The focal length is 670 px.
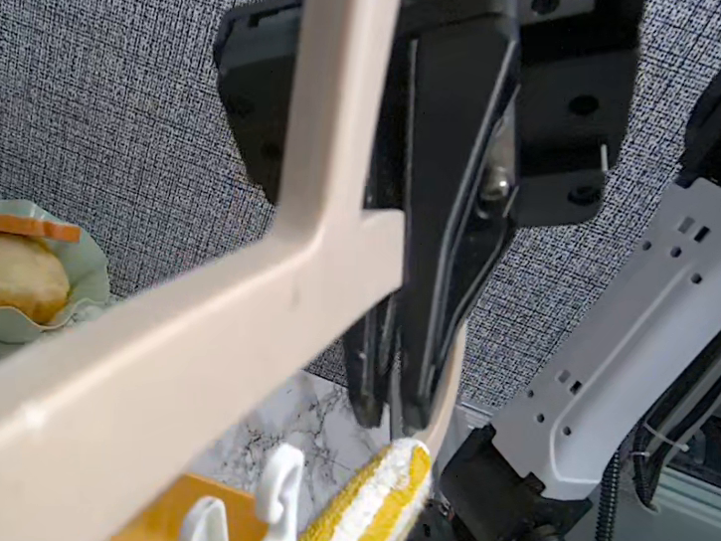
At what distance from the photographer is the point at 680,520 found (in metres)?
0.837

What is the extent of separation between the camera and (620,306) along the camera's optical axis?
0.463 m

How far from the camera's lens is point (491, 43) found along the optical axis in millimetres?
162

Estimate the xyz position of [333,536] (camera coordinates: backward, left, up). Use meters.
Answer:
(-0.127, 0.006, -0.048)

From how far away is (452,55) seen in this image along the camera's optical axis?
162 millimetres

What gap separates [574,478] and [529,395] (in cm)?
5.7

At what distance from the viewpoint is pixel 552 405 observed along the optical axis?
18.92 inches

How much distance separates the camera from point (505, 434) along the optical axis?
0.505m

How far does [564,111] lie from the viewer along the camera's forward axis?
19.5cm

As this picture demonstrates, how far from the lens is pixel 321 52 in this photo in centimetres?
8.9

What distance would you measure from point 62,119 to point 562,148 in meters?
0.646

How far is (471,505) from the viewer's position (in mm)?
507

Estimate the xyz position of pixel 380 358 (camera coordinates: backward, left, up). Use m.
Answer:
(-0.147, -0.003, -0.018)

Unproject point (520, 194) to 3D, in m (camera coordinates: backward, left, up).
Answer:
(-0.205, -0.039, 0.018)
